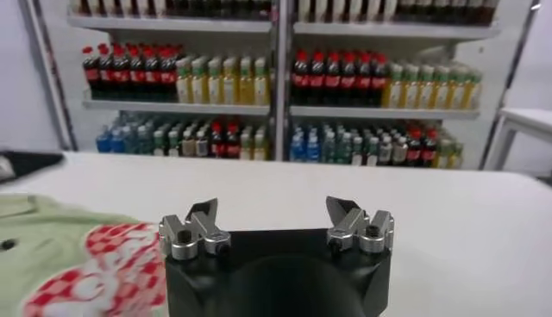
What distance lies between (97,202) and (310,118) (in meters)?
1.290

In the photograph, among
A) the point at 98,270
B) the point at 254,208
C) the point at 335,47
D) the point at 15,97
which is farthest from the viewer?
the point at 15,97

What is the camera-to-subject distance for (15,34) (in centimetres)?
179.1

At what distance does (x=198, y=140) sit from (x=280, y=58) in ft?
1.848

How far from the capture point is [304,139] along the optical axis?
1.448 m

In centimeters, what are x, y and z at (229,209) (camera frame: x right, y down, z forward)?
(-6.7, 6.8, 38.7)

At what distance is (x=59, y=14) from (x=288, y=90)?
1065 millimetres

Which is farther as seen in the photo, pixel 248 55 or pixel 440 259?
pixel 248 55

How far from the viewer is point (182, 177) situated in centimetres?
47.1

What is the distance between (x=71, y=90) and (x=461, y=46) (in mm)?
2022

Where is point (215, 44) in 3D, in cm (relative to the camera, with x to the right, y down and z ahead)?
(-34.5, -62.4, 152.1)

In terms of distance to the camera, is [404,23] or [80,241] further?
[404,23]

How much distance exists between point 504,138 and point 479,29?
1.568 ft

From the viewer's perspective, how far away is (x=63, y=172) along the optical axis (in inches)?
18.59

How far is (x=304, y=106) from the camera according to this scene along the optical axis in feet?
4.254

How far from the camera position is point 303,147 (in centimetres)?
140.6

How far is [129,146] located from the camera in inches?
55.53

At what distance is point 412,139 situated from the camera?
135.4 centimetres

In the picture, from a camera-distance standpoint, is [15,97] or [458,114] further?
[15,97]

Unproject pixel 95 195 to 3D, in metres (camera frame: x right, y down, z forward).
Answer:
(-0.267, 0.053, 0.407)

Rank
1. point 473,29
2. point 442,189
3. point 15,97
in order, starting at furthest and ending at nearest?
point 15,97, point 473,29, point 442,189

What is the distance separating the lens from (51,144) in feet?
6.844

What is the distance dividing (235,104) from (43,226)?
1055mm
